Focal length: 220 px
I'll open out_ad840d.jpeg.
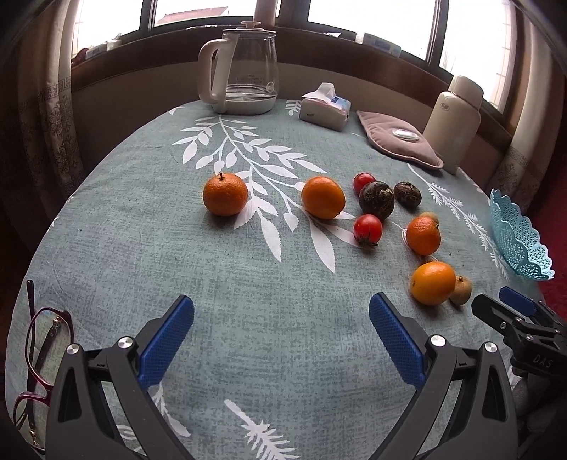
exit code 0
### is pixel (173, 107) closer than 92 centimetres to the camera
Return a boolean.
True

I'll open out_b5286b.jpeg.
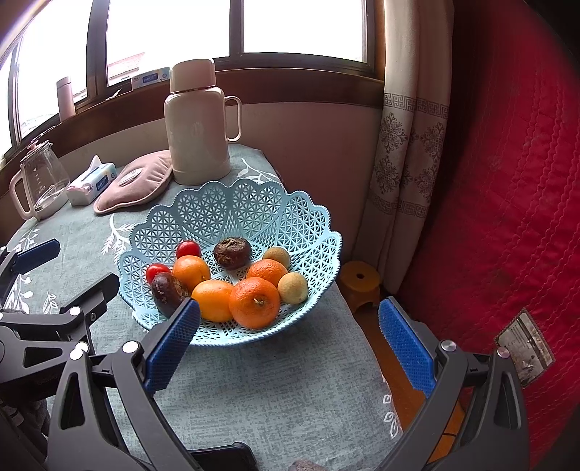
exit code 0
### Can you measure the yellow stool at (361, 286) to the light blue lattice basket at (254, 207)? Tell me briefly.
Looks like 78.9 centimetres.

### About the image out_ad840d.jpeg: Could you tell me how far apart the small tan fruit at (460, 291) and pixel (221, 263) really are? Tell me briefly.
21.1 centimetres

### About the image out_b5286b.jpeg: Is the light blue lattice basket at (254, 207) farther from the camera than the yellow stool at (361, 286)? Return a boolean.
False

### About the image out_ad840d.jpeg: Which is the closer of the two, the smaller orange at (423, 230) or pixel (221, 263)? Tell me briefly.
Pixel (221, 263), it seems.

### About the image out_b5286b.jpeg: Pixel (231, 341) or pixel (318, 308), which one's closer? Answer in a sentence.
The nearer one is pixel (231, 341).

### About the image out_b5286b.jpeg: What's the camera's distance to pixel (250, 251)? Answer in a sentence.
It's 23.6 centimetres away.

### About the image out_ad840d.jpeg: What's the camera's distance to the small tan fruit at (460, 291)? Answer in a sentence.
I'd estimate 14.5 centimetres.

